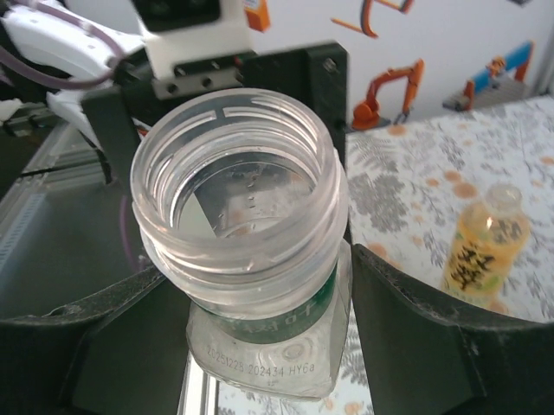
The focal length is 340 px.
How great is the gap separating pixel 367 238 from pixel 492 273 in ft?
0.739

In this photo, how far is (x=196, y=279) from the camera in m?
0.092

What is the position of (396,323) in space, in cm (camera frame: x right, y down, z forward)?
(3.1, 3.1, 8.9)

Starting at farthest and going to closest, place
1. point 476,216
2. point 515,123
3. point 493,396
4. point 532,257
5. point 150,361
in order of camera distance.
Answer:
point 515,123 > point 532,257 > point 476,216 > point 150,361 > point 493,396

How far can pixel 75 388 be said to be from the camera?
2.39 inches

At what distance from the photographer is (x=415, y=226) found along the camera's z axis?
55.9cm

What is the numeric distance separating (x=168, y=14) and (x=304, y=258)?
15.1 cm

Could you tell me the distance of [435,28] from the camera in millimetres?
680

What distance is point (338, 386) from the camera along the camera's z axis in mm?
415

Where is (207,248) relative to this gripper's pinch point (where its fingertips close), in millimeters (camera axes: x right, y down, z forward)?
(-17, -8, -62)

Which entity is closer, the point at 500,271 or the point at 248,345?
the point at 248,345

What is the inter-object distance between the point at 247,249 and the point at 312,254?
0.069 feet

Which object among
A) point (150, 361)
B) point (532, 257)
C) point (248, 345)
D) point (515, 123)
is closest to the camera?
point (150, 361)

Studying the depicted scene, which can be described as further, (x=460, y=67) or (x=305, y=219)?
(x=460, y=67)

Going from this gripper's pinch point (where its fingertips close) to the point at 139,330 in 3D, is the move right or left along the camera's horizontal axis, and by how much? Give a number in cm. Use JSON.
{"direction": "left", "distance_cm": 3.2}

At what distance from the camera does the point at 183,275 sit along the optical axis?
0.092 metres

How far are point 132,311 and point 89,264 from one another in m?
0.654

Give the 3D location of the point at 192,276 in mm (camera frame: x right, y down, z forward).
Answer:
(-23, 19, 91)

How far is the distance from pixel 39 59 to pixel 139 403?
450 mm

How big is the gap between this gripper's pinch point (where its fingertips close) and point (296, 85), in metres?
0.098

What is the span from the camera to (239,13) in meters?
0.182

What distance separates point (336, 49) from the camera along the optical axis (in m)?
0.183

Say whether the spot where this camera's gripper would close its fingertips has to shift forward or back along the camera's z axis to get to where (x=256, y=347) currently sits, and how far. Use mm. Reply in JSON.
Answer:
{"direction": "back", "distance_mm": 30}

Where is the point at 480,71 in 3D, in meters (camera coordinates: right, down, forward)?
(0.452, -0.302, 0.754)

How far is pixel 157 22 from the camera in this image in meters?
0.176

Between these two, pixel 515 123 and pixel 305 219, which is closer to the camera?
pixel 305 219

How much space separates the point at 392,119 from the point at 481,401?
33.27 inches
